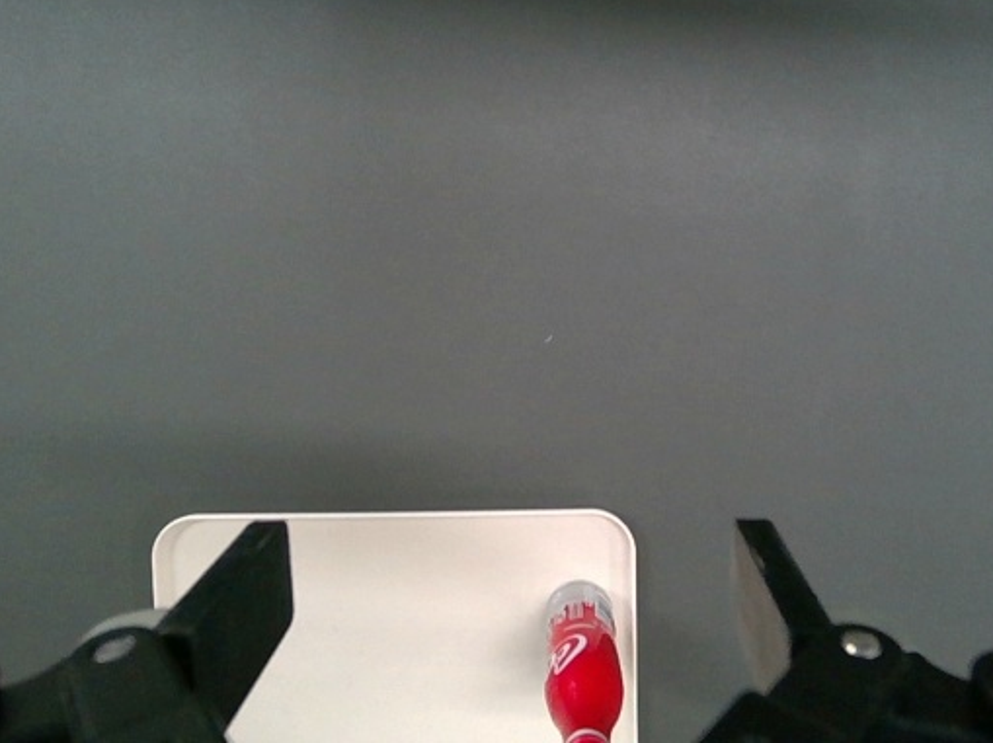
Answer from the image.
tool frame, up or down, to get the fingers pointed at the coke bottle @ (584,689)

down

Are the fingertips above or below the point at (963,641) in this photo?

above

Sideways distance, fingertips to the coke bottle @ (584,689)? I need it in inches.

right 1.1

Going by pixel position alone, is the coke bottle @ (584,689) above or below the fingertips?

below

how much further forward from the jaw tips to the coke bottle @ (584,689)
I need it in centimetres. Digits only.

29.1

